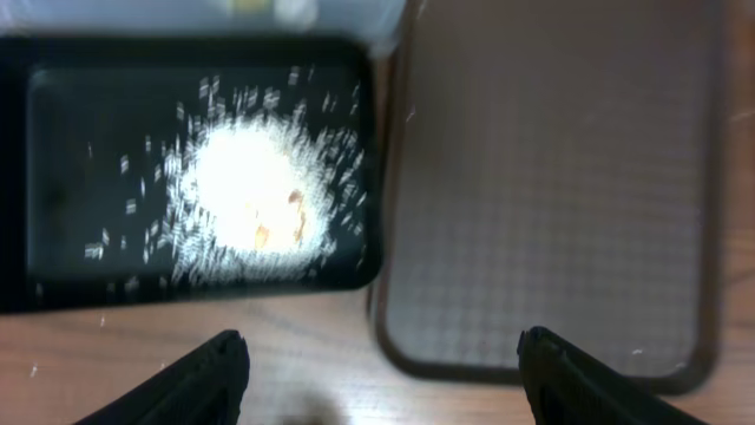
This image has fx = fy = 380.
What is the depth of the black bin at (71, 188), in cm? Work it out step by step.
Physical size ≈ 19.0 cm
Edges: (191, 39), (191, 299)
Size in pixels = 299 − 39 = 260 px
Depth = focal length × physical size ÷ size in pixels = 380 × 19.0 ÷ 260 = 27.8 cm
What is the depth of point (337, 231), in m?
0.303
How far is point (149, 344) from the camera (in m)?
0.285
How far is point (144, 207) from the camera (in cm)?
28.8
